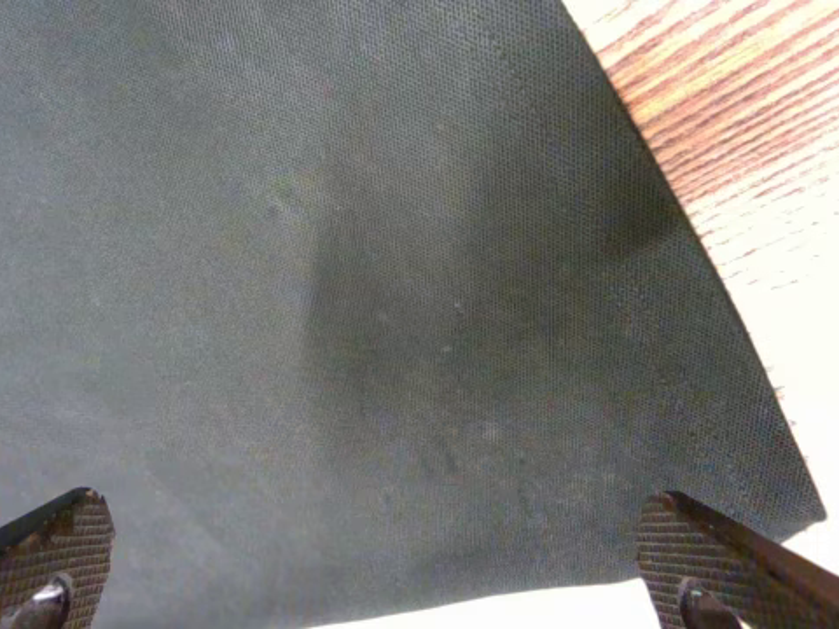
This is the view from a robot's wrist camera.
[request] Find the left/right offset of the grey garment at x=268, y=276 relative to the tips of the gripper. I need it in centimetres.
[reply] Left 3.0 cm.
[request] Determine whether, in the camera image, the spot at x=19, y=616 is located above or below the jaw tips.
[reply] Below.
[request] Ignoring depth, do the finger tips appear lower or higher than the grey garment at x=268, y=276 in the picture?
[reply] Lower.
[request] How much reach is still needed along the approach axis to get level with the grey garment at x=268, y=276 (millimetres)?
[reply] 78 mm.
